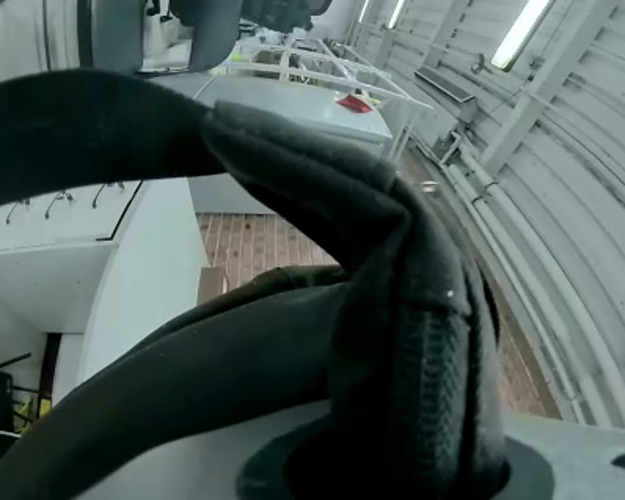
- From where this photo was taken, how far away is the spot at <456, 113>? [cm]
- 191.3 centimetres
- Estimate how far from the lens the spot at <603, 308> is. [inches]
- 28.9 inches
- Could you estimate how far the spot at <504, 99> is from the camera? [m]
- 1.583 metres
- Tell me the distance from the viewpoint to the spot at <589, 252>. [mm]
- 876 millimetres
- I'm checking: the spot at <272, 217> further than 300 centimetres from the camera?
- no
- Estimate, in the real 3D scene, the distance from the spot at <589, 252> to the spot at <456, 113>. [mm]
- 1768 millimetres
